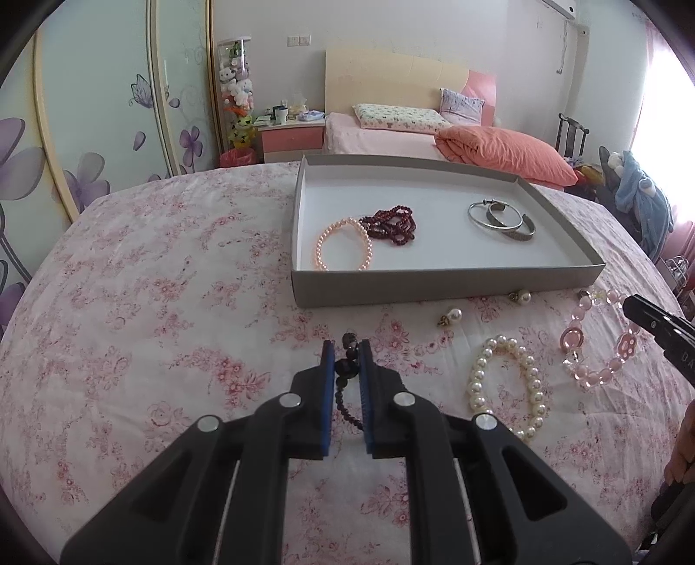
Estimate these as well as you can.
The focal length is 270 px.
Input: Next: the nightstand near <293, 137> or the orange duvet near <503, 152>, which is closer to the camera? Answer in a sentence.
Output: Comparing the nightstand near <293, 137> with the orange duvet near <503, 152>, the nearer to the camera is the orange duvet.
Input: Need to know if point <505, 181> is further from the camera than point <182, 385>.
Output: yes
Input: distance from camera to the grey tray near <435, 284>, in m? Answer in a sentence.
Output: The image puts the grey tray near <435, 284> at a depth of 0.17 meters.
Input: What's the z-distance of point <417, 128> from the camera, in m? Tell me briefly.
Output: The camera sees point <417, 128> at a depth of 1.51 meters.
